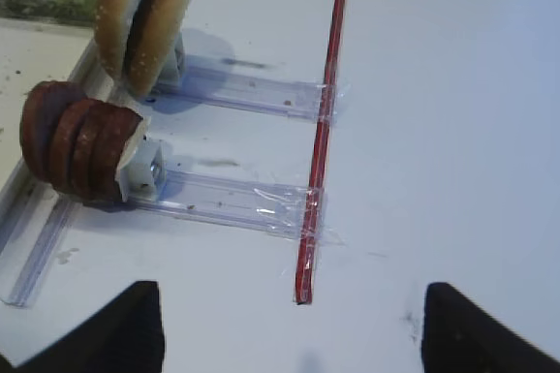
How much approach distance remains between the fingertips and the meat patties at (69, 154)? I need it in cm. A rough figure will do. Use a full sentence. Along where the gripper points, the separation between its tips and the meat patties at (69, 154) is 17 cm.
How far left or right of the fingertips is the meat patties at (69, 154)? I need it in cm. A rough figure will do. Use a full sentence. I need to move sideways to line up with the meat patties at (69, 154), and the move is 13 cm to the left.
